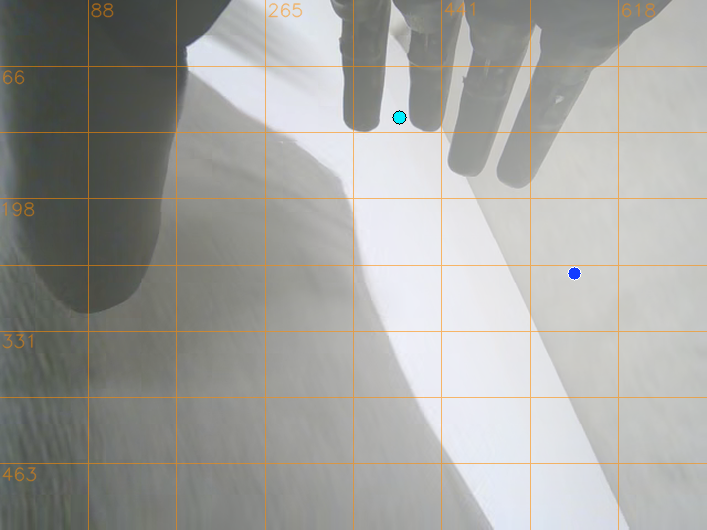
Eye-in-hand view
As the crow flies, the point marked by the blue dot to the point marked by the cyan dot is 310 mm.
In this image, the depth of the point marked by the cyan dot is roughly 586 mm.
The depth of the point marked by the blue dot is 567 mm.
